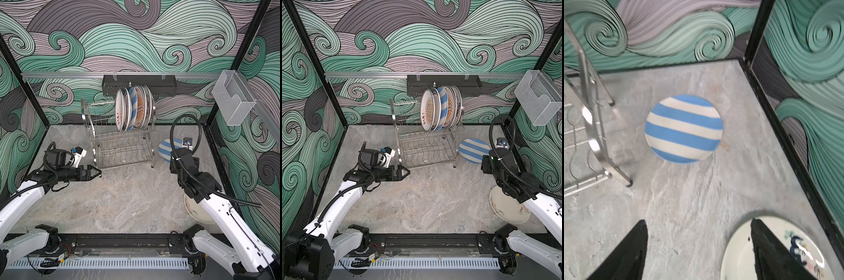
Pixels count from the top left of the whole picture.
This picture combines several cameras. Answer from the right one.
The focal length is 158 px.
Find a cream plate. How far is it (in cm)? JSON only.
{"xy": [737, 254], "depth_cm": 29.5}
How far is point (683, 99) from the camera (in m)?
0.459
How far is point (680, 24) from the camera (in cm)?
47.9
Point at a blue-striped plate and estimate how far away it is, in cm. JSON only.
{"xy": [683, 128], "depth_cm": 41.4}
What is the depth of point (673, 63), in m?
0.568
